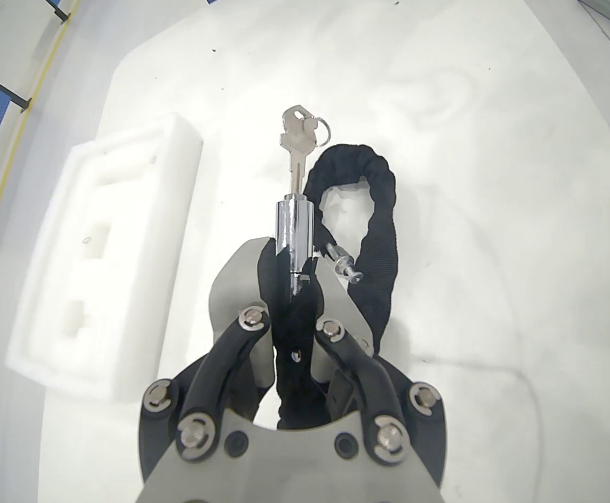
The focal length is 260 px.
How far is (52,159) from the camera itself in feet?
5.68

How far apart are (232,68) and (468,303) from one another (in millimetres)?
393

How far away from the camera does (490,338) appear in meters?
0.17

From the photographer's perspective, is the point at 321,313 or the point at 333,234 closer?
the point at 321,313

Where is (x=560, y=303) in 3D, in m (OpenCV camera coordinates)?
(0.163, 0.033, 0.160)

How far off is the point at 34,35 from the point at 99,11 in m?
0.87

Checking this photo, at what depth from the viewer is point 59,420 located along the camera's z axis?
252mm

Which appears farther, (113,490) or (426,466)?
(113,490)

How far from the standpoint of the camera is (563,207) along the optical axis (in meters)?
0.18

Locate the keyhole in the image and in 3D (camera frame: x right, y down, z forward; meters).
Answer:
(296,196), at (-0.004, -0.026, 0.123)

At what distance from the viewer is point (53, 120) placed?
1914 mm

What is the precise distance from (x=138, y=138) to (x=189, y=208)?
114 mm

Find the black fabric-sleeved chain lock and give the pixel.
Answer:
(294, 225)

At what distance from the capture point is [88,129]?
5.434ft

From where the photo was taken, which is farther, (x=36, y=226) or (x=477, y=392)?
(x=36, y=226)

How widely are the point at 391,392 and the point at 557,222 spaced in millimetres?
193

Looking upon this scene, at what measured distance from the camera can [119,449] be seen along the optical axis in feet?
0.72

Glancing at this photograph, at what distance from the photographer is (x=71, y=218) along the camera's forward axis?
12.12 inches

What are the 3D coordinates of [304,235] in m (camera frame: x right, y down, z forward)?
(0.000, -0.007, 0.122)
